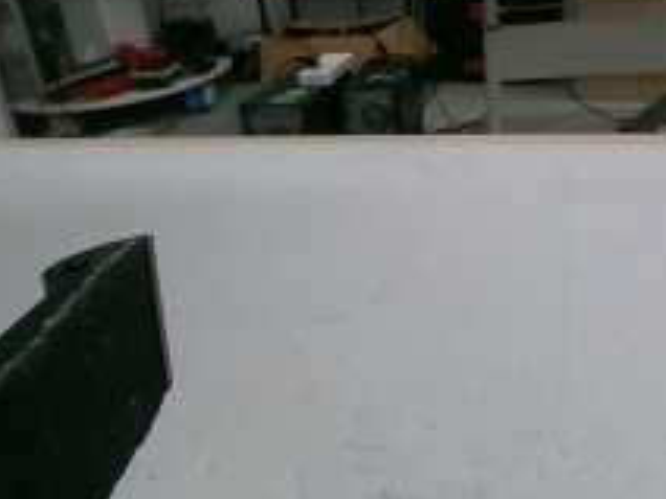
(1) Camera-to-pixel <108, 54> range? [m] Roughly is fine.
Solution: 3.2
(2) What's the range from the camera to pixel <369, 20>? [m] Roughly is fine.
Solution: 3.1
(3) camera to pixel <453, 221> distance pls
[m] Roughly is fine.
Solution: 0.4
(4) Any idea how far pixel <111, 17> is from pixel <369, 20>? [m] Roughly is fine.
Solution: 1.2
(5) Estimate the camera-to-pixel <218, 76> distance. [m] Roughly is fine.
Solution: 3.2
